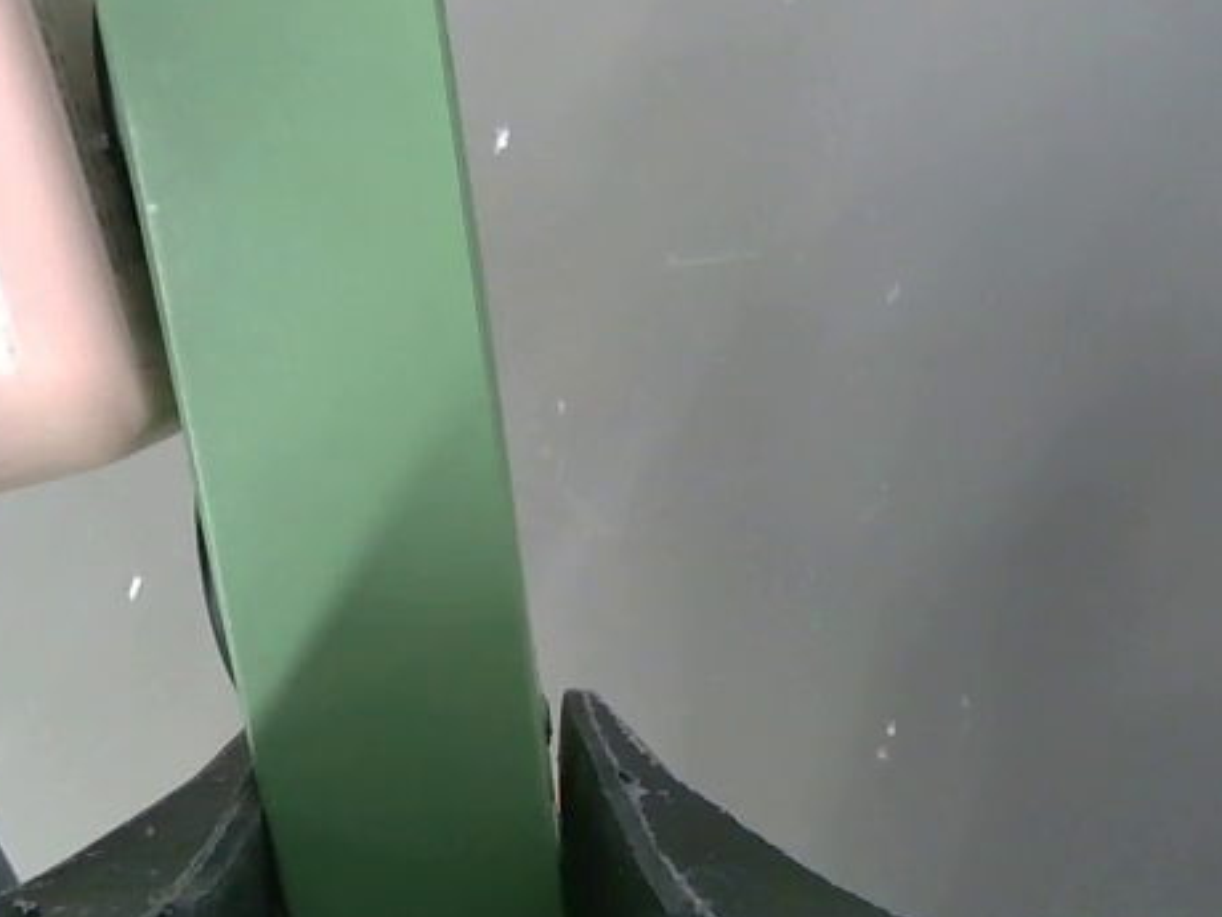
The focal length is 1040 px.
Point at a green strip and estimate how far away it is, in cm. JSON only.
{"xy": [277, 59], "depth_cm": 8.5}
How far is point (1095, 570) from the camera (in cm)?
19.3
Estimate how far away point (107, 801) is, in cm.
35.1
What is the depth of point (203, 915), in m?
0.078
